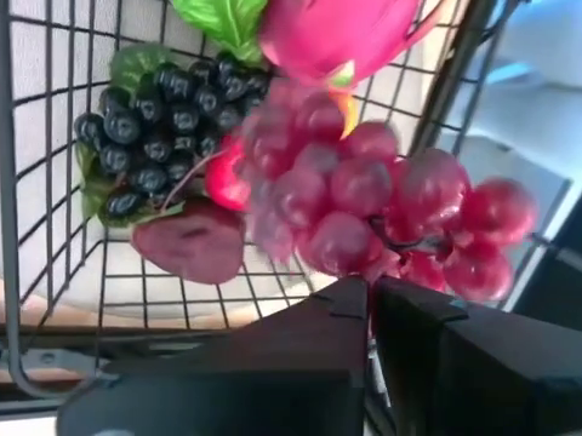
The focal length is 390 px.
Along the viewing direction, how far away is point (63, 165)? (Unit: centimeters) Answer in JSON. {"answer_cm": 27.9}
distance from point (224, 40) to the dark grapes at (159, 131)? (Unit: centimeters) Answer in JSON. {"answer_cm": 6.8}
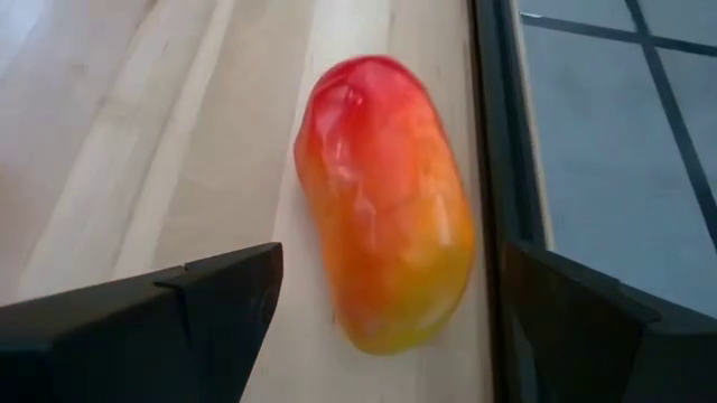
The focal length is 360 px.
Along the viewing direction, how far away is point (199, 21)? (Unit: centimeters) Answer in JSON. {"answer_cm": 20.1}
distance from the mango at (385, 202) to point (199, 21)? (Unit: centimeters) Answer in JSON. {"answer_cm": 16.6}
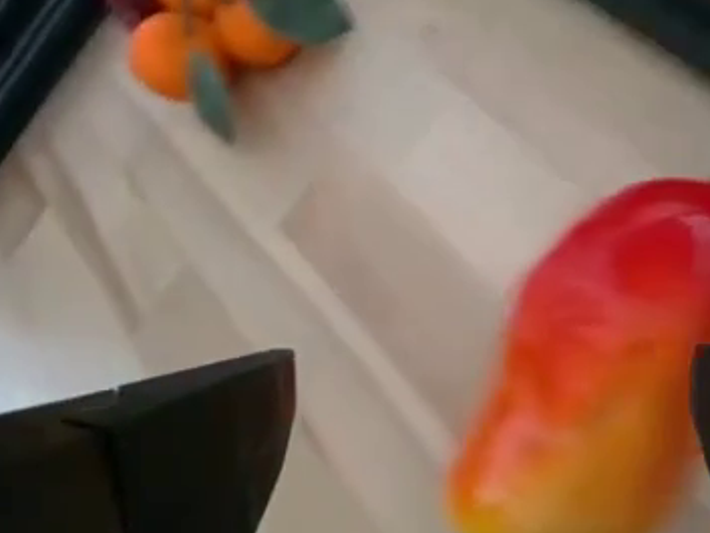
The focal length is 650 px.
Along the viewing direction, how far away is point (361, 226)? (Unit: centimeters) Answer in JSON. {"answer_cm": 26.3}
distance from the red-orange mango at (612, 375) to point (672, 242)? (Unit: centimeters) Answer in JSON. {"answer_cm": 3.7}
